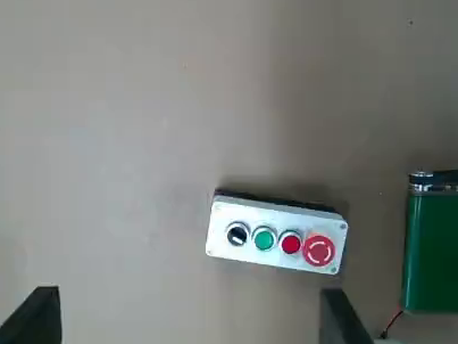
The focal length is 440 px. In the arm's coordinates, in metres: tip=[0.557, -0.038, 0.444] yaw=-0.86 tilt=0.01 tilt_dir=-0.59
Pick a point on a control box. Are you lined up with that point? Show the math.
Control box: pixel (289, 236)
Spot straight below the gripper: (213, 148)
Error right in the picture ≈ 0.094 m
Error up in the picture ≈ -0.098 m
Picture right, in the arm's axes = (cos(yaw), sin(yaw)) = (cos(-0.86), sin(-0.86)) = (0.652, -0.758)
Picture up, in the arm's axes = (-sin(yaw), cos(yaw)) = (0.758, 0.652)
Move = error right × picture right + error up × picture up = 0.094 × (0.652, -0.758) + (-0.098) × (0.758, 0.652) = (-0.013, -0.135) m
New position = tip + move = (0.557, -0.038) + (-0.013, -0.135) = (0.544, -0.173) m
Length of the move = √((-0.013)² + (-0.135)²) = 0.136 m
Lined up (within 0.02 m)? 0.136 ≥ 0.02, so no
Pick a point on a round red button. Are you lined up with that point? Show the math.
Round red button: pixel (319, 248)
Spot straight below the gripper: (213, 148)
Error right in the picture ≈ 0.129 m
Error up in the picture ≈ -0.110 m
Picture right, in the arm's axes = (cos(yaw), sin(yaw)) = (cos(-0.86), sin(-0.86)) = (0.652, -0.758)
Picture up, in the arm's axes = (-sin(yaw), cos(yaw)) = (0.758, 0.652)
Move = error right × picture right + error up × picture up = 0.129 × (0.652, -0.758) + (-0.110) × (0.758, 0.652) = (0.001, -0.170) m
New position = tip + move = (0.557, -0.038) + (0.001, -0.170) = (0.558, -0.208) m
Length of the move = √(0.001² + (-0.170)²) = 0.170 m
Lined up (within 0.02 m)? 0.170 ≥ 0.02, so no
